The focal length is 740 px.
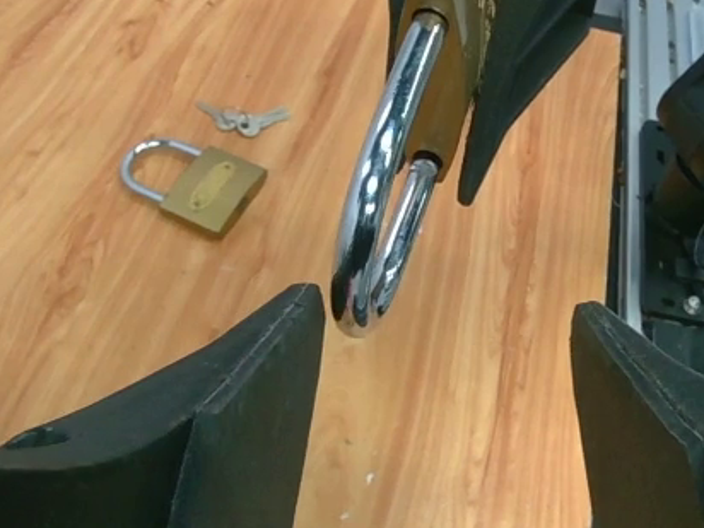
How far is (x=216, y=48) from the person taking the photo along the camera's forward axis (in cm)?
65.6

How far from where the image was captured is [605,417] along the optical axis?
108 mm

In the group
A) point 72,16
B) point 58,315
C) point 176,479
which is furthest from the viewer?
point 72,16

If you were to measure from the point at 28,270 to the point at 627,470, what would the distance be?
0.501 metres

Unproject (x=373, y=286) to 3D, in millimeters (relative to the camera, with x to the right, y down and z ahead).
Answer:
(5, 4, 142)

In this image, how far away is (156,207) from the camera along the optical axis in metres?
0.559

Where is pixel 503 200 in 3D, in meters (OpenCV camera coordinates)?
(0.121, -0.050, 0.575)

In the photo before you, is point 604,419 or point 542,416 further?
point 542,416

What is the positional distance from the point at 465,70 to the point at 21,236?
0.445 meters

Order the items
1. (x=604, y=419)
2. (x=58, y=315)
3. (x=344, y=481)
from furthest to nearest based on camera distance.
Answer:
(x=58, y=315) → (x=344, y=481) → (x=604, y=419)

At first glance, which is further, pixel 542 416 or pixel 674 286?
pixel 674 286

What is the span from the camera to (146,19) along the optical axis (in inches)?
26.44

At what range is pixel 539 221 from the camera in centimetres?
56.6

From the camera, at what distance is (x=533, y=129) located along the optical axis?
0.619m

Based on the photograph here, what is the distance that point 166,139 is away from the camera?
58.6 centimetres

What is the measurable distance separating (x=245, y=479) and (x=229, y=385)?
0.013 meters

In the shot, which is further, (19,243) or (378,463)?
(19,243)

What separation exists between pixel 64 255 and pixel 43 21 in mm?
251

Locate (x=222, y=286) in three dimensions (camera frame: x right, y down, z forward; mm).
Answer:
(-86, 14, 525)

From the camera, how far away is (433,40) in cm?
14.9

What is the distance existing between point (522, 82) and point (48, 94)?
1.674ft

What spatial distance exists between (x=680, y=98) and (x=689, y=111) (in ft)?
0.043

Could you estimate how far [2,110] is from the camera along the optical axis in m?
0.606
